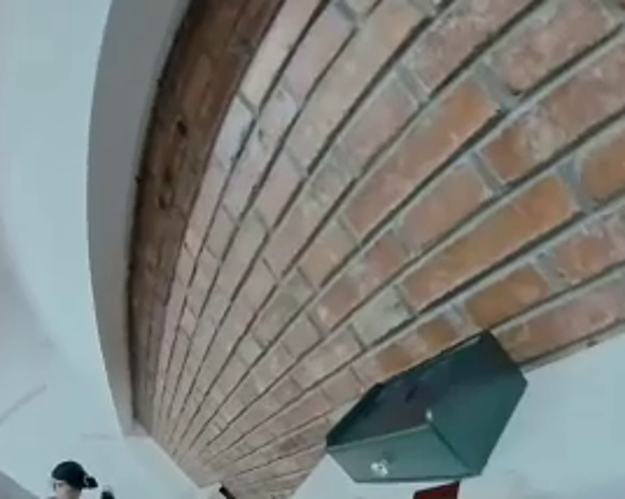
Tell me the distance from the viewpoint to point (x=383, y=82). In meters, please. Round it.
Its depth is about 0.38 m.

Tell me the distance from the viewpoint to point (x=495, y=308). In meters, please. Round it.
Its depth is about 0.36 m.

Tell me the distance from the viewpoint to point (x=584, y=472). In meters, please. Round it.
Its depth is about 0.16 m.

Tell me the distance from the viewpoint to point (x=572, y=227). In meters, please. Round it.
Its depth is about 0.28 m.

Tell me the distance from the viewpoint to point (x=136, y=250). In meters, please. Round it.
Its depth is about 1.00 m.

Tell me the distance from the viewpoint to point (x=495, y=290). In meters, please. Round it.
Its depth is about 0.35 m.

